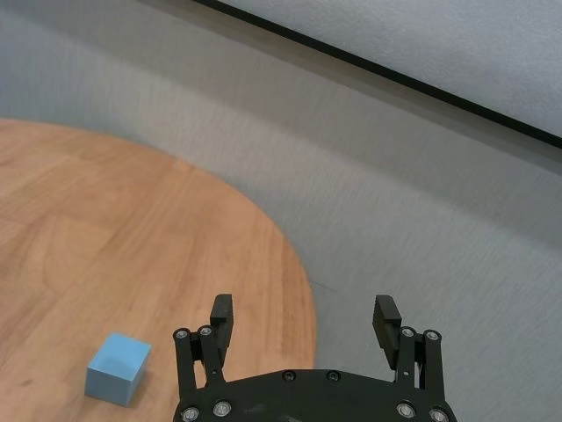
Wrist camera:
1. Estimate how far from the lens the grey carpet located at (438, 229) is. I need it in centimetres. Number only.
52.6
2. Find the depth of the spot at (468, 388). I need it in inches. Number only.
24.6
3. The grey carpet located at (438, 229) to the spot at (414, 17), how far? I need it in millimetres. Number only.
295
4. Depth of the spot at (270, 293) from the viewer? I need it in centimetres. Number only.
38.1
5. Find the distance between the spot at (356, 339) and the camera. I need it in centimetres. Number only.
64.7
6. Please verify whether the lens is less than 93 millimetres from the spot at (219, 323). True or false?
false
